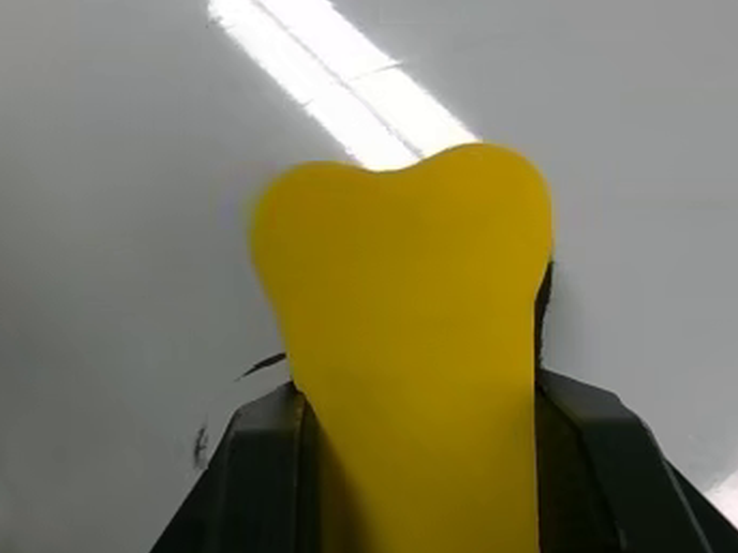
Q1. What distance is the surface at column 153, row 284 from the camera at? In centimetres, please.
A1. It's about 12.1 cm away.

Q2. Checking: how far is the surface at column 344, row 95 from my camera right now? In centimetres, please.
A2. 12.9 cm, roughly.

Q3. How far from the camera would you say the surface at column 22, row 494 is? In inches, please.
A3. It's roughly 4.5 in from the lens.

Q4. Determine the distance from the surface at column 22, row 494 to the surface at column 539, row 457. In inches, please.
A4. 2.8 in or so.

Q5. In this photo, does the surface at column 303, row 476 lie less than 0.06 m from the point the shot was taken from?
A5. No.

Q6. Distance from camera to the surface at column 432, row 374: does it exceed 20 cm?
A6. No.

